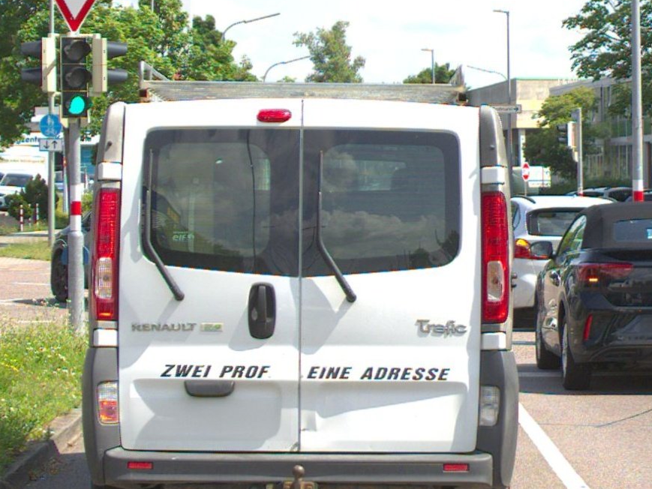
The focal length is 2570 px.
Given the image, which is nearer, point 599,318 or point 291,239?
point 291,239

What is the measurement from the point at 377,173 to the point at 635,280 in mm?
9565

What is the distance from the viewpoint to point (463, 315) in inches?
415

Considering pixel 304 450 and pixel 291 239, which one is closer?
pixel 304 450

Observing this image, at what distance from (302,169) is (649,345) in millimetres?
9592

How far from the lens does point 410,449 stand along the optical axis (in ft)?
34.6

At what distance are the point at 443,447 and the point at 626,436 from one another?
6605mm

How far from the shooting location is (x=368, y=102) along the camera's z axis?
11698 millimetres

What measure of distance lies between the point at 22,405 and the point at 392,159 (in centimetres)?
609

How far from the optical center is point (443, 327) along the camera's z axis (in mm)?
10560

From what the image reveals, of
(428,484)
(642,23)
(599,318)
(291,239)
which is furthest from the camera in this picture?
(642,23)

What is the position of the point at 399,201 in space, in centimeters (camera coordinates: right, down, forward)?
(37, -21, 1271)

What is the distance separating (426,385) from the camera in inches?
413

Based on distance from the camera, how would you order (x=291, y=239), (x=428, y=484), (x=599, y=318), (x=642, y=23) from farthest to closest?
(x=642, y=23) → (x=599, y=318) → (x=291, y=239) → (x=428, y=484)

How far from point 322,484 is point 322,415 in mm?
310

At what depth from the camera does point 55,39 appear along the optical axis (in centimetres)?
6689

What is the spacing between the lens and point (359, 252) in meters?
10.5

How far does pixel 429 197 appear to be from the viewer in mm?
12775

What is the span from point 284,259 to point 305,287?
0.46ft

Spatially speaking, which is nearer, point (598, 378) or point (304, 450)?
point (304, 450)

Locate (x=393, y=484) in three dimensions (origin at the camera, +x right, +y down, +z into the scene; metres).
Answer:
(0.27, 0.97, 10.40)

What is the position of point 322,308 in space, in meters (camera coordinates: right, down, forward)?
(-0.01, 0.26, 10.51)

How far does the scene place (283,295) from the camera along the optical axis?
1051cm
